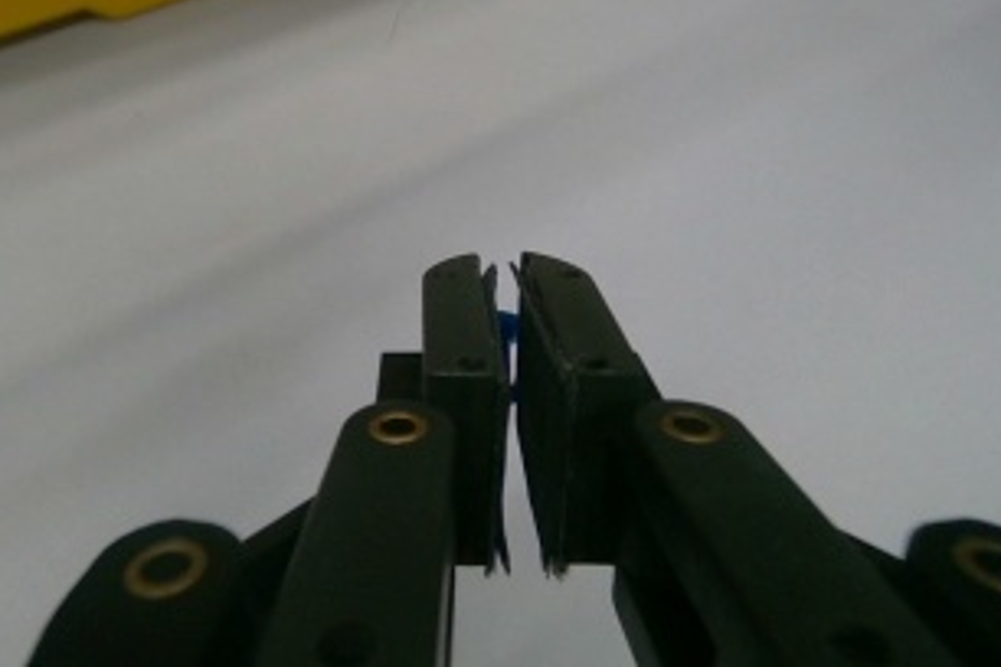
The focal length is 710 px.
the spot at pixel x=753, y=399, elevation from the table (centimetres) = 0.0
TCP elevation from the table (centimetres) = 5.6
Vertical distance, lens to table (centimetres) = 15.2
